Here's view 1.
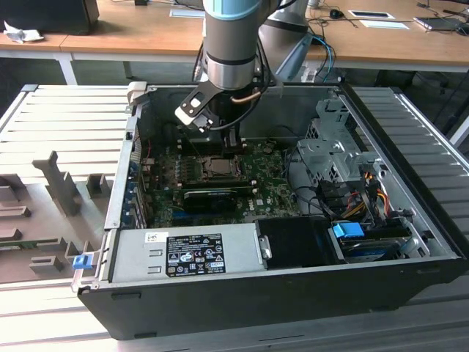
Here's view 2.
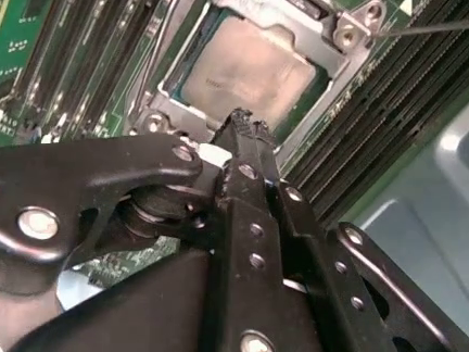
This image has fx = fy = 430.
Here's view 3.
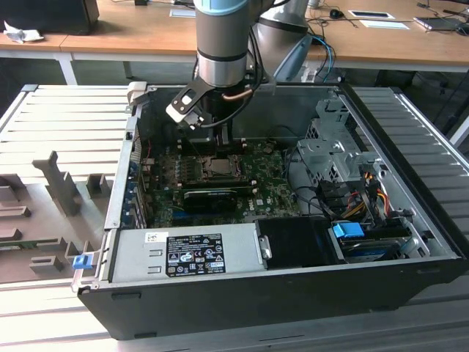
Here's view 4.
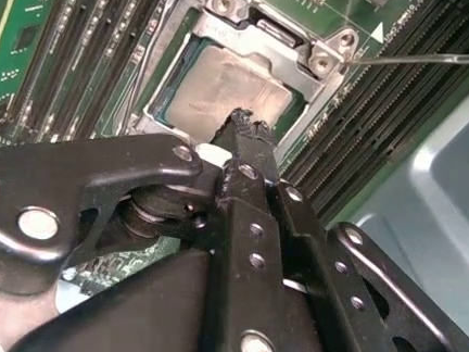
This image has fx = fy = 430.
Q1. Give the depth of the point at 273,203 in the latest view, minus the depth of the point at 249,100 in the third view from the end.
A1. -48 mm

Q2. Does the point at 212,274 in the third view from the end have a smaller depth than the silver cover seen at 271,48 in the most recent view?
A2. yes

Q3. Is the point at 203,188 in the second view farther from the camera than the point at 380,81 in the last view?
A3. no

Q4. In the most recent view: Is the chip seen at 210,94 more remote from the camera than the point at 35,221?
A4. yes

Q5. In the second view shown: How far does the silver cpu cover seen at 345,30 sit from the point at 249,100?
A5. roughly 45 mm

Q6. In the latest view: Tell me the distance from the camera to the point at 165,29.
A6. roughly 166 mm

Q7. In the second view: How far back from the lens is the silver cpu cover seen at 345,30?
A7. roughly 164 mm

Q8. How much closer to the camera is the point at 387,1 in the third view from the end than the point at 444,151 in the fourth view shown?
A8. 36 mm

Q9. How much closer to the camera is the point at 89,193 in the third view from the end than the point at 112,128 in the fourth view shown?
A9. 105 mm

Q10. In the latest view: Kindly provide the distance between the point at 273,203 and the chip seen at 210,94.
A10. roughly 68 mm

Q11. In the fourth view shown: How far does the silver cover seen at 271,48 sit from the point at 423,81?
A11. roughly 70 mm

